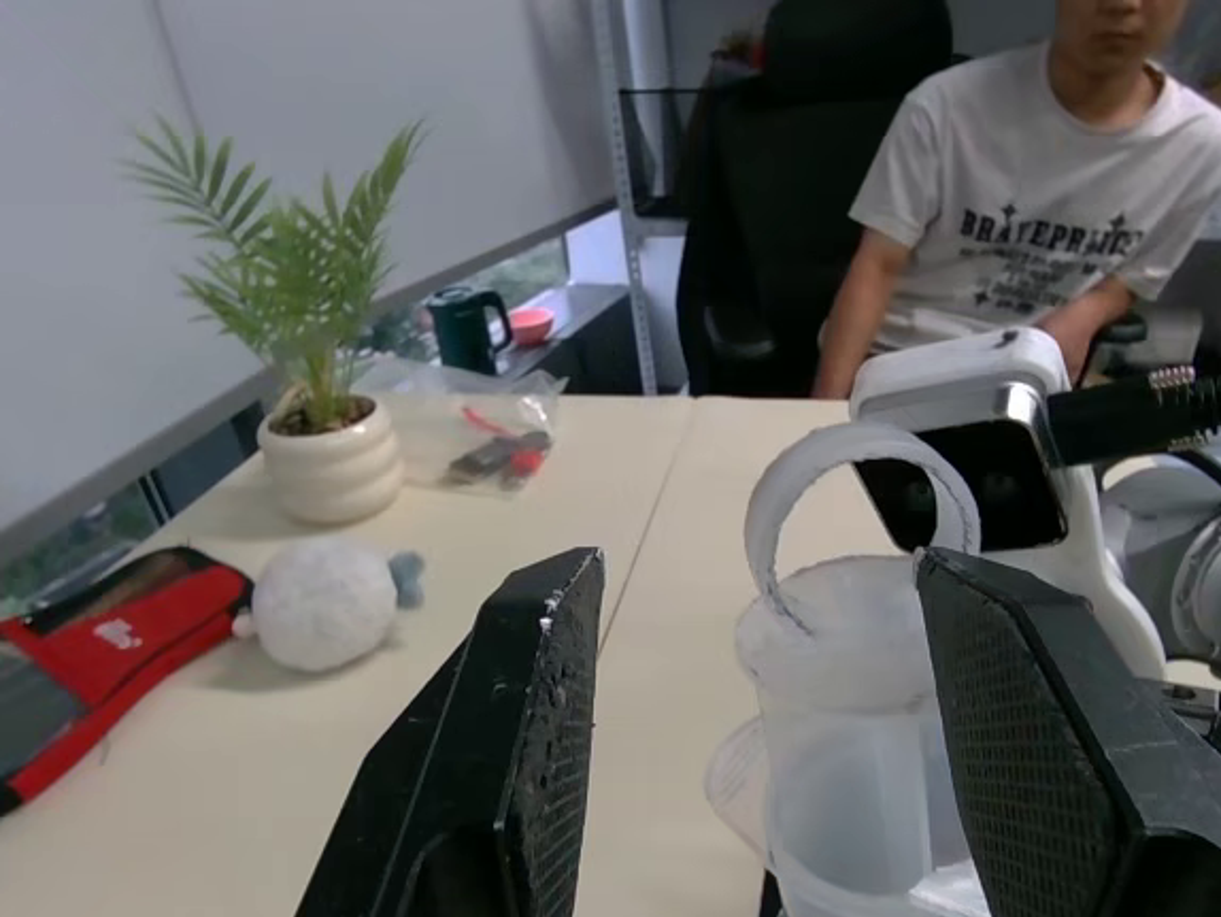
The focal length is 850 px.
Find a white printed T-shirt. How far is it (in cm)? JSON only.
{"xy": [1043, 194], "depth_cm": 106.4}
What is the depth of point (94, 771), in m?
0.42
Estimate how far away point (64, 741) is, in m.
0.43
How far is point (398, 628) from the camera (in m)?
0.51
